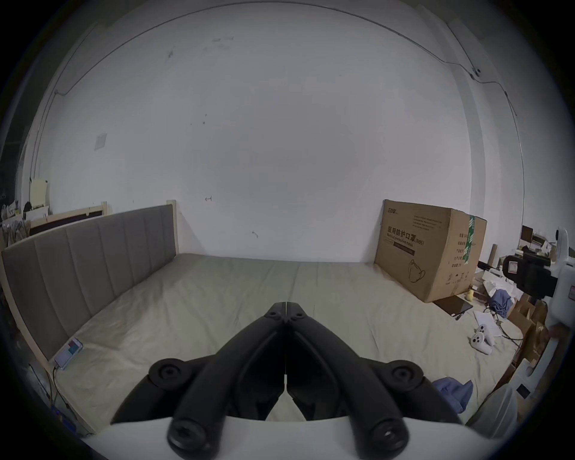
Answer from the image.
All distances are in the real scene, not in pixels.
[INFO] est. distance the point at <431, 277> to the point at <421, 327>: 298 mm
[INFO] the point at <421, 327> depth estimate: 475 mm
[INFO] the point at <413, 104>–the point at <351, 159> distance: 944 mm
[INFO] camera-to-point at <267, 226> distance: 1133 mm
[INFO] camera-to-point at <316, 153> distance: 1048 mm
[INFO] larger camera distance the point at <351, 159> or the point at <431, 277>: the point at <351, 159>
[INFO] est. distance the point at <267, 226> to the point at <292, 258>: 288 mm
